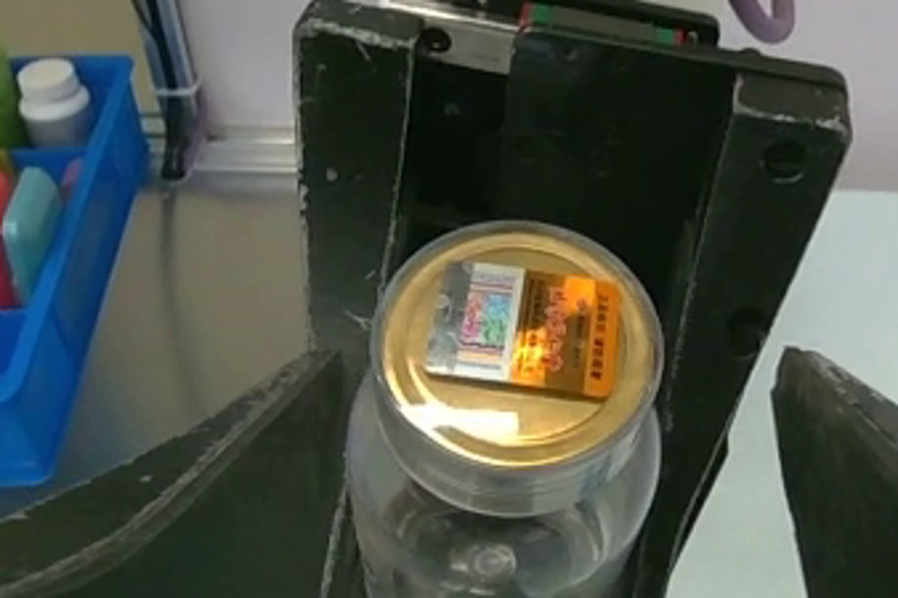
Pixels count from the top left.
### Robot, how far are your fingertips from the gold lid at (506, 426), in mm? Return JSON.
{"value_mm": 16}

